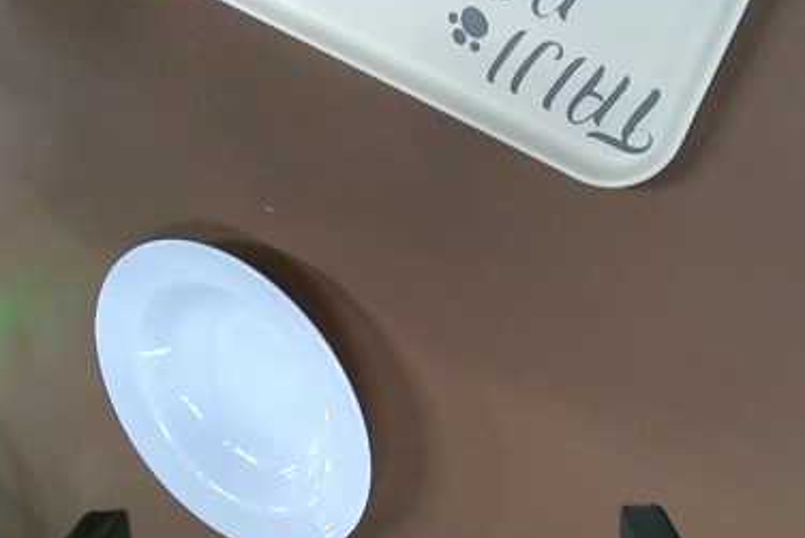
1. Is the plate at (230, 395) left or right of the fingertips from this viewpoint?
left
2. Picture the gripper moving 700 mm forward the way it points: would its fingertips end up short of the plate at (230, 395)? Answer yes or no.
No
